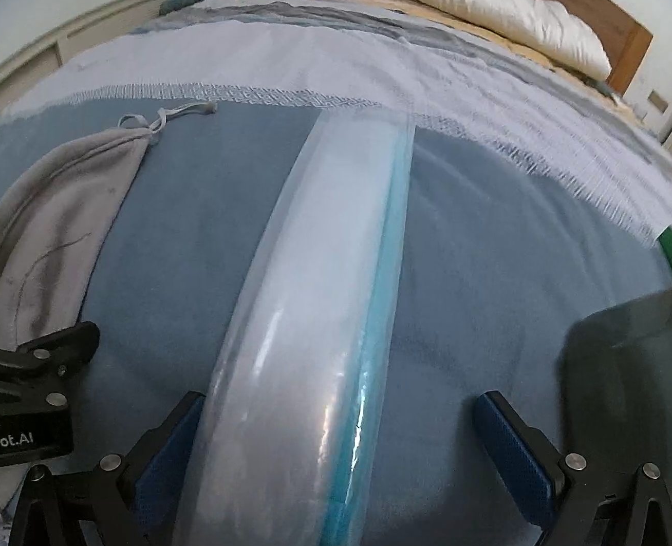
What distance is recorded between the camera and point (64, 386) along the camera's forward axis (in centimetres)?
8.6

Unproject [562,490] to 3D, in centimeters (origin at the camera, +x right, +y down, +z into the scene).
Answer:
(6.0, 5.4, 5.2)

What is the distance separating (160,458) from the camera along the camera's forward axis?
64 mm

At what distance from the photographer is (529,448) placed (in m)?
0.069

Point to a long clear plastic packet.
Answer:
(309, 364)

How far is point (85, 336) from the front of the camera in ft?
0.296

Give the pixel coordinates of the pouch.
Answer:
[57, 240]

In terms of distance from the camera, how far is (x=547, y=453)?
2.53 inches

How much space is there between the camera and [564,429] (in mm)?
100

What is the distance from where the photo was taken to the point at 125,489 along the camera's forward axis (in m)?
0.051

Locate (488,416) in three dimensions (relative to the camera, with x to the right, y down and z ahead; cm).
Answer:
(5.3, 4.8, 9.2)

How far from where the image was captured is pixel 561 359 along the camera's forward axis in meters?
0.116

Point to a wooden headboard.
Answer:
[633, 40]
